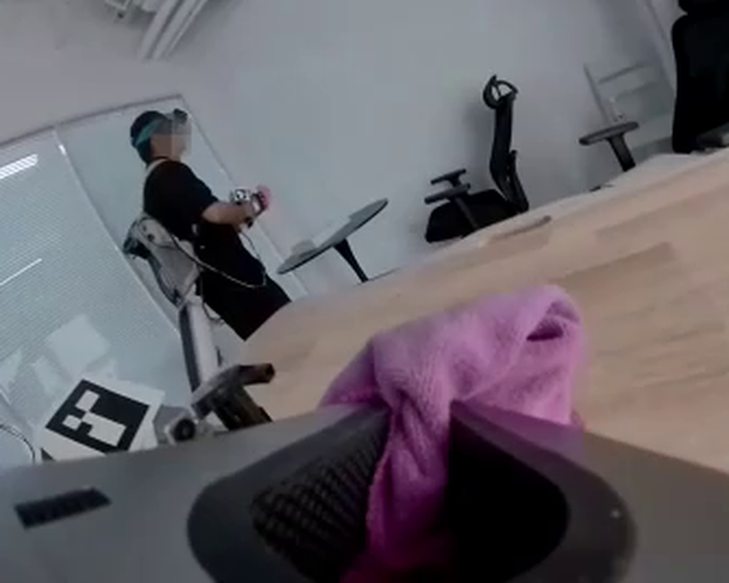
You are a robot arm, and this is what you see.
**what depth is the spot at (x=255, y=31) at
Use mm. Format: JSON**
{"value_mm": 1978}

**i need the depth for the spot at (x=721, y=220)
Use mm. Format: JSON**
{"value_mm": 189}

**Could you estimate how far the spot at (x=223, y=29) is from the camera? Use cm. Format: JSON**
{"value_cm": 207.1}

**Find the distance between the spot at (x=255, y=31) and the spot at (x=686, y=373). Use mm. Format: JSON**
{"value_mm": 2877}

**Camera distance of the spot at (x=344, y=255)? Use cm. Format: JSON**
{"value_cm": 200.7}

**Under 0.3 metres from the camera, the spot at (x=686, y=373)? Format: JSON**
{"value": true}

